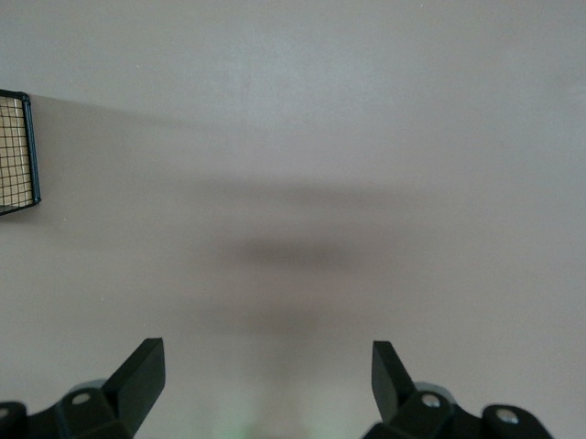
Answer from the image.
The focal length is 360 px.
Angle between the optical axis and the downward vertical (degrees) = 15
